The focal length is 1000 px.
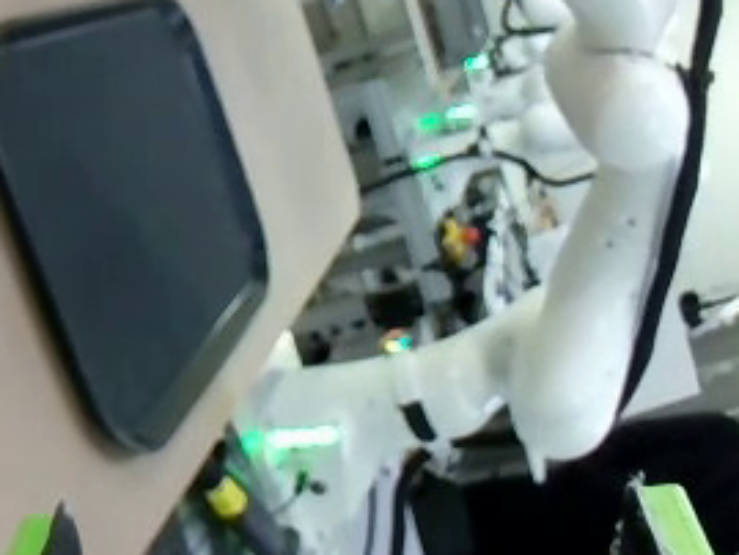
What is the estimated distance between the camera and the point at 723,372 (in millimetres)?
5160

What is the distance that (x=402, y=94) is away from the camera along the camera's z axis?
2.67 m

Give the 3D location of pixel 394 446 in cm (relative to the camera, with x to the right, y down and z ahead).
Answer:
(3.0, 19.5, 114.2)

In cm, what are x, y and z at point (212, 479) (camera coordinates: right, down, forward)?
(-14.6, 19.4, 93.5)

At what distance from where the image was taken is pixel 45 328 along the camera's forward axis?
517mm

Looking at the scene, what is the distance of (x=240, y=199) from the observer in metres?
0.82

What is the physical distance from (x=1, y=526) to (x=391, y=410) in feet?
2.27

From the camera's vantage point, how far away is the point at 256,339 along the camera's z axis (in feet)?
2.61

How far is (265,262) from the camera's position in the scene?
82.4 centimetres

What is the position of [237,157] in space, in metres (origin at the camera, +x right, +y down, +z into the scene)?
(-0.108, -0.098, 0.815)

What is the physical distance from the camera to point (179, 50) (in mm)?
774

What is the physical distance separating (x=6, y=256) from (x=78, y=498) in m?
0.13

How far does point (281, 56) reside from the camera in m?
1.05

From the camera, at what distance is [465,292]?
260.9 cm
